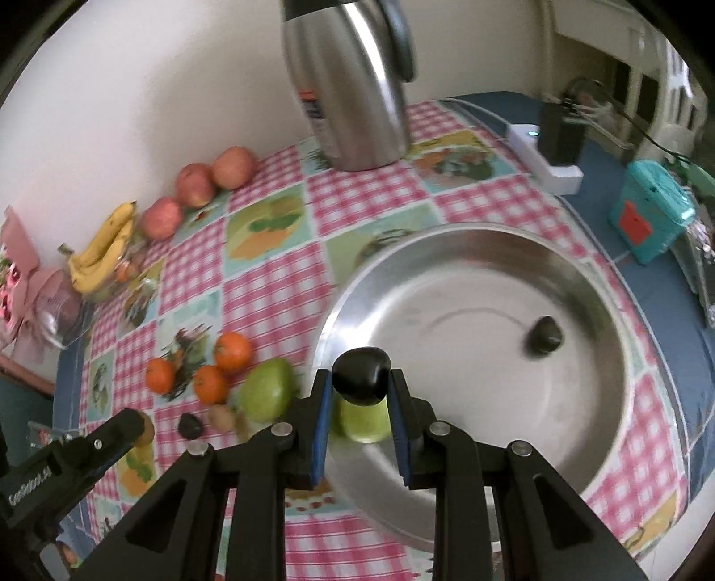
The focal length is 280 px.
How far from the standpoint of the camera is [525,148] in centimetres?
24.0

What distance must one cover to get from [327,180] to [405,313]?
0.210 metres

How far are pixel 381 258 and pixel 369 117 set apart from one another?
181mm

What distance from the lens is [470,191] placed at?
10.01 inches

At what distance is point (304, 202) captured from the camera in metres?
0.308

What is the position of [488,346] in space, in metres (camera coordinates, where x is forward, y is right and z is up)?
(0.188, 0.099, -0.029)

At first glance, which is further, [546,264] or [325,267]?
[325,267]

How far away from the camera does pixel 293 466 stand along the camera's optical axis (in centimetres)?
6.9

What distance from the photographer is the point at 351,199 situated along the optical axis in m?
0.289

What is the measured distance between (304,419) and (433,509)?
0.419ft

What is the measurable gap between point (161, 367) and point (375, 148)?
34.5 centimetres

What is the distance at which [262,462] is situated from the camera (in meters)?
0.064

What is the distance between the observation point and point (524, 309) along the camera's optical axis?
18.8cm

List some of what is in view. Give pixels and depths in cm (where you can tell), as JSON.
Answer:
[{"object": "white power strip", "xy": [544, 165], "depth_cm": 21.6}, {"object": "green apple", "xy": [267, 391], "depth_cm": 18.4}, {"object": "teal box", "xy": [652, 219]}, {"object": "steel thermos jug", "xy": [349, 85], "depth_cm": 21.7}, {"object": "steel bowl", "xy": [447, 235], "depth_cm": 20.3}, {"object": "green fruit", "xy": [362, 420], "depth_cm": 15.8}]

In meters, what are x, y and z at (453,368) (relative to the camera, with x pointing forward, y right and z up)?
(0.188, 0.071, -0.044)

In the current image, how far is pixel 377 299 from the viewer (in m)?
0.213

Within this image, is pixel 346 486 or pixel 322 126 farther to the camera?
pixel 322 126
